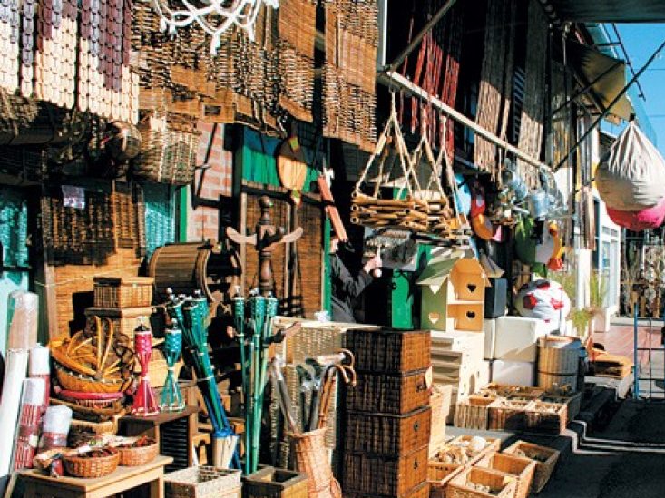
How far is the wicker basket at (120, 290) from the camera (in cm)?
472.7
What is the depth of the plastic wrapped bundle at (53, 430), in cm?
404.3
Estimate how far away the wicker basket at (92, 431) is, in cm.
426.2
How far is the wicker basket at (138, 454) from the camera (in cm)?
391.4
